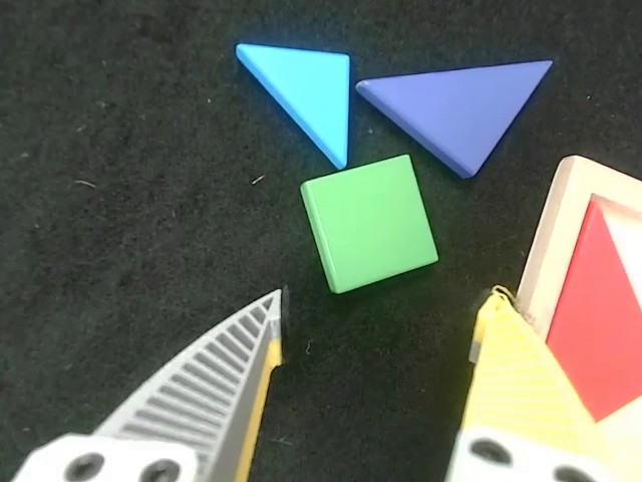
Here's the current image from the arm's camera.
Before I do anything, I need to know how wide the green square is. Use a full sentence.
The width of the green square is 0.036 m.
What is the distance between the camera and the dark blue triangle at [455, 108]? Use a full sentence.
The camera sees the dark blue triangle at [455, 108] at a depth of 0.144 m.
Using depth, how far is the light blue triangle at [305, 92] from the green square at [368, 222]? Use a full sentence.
The green square lies at a distance from the light blue triangle at [305, 92] of about 0.043 m.
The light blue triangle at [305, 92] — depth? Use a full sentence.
Measured from the camera, the light blue triangle at [305, 92] is 0.136 m away.
